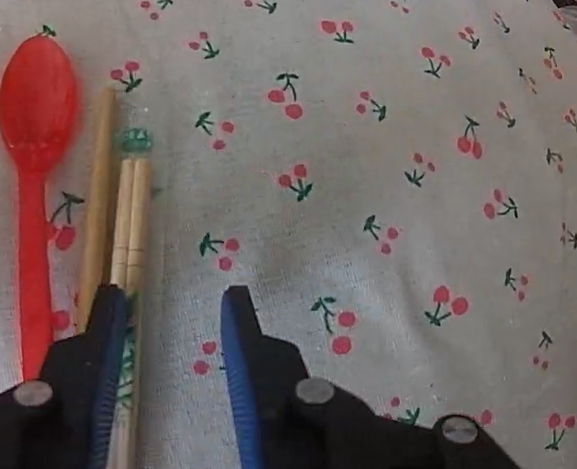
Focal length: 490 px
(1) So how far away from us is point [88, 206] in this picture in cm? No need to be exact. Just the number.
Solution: 13
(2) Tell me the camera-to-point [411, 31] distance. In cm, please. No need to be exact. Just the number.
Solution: 19
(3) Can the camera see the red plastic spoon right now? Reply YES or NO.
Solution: YES
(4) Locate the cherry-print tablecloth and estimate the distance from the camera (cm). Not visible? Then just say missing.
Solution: [350, 15], 18 centimeters
